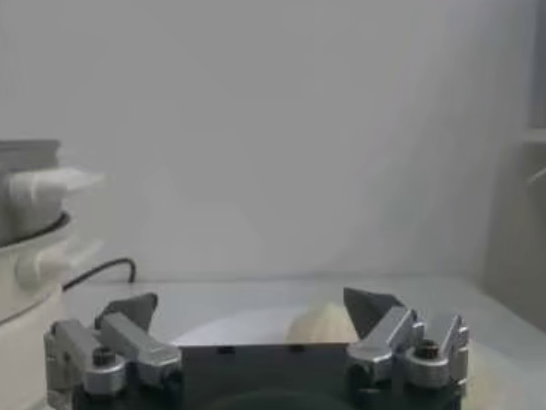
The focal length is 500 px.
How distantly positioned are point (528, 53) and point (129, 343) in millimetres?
788

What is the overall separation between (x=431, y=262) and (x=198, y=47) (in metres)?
0.480

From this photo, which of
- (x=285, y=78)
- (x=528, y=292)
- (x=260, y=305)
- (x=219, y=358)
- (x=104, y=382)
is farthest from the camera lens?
(x=528, y=292)

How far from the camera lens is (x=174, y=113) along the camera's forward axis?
2.333 ft

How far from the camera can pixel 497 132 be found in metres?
0.771

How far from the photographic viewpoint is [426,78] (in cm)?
74.7

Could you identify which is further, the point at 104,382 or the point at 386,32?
the point at 386,32

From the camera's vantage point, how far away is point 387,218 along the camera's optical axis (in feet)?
2.526

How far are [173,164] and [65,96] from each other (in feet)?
0.599

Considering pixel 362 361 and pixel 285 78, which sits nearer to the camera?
pixel 362 361

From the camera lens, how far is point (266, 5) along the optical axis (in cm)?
70.4

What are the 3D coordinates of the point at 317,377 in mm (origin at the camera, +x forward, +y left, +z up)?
(148, -13, -51)

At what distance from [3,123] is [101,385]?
0.669 metres

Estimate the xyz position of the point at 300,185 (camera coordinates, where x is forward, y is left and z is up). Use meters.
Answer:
(0.748, -0.040, 0.030)

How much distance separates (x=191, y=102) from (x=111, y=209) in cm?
19.6

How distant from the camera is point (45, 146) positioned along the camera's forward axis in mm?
396

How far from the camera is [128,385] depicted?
14.3cm

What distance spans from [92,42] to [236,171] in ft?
0.908

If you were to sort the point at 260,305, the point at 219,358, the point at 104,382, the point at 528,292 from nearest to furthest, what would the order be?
the point at 104,382 → the point at 219,358 → the point at 260,305 → the point at 528,292

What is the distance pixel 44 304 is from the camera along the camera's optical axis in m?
0.393

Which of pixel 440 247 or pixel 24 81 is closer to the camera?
pixel 24 81

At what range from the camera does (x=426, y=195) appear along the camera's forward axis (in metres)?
0.772

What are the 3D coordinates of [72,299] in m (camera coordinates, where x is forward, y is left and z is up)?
(0.655, 0.273, -0.128)
